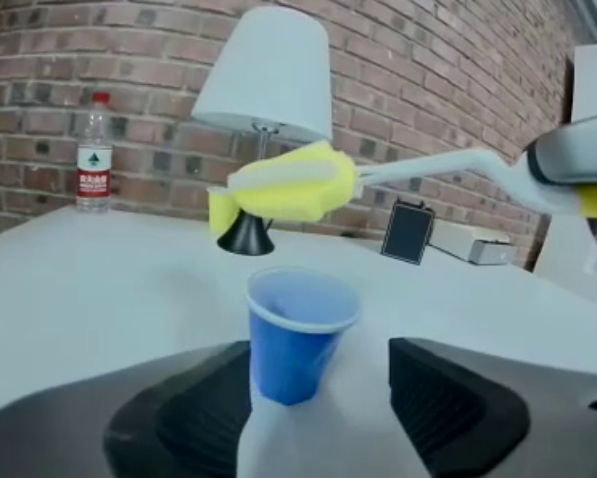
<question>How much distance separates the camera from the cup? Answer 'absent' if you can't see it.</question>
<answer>about 11.6 centimetres</answer>
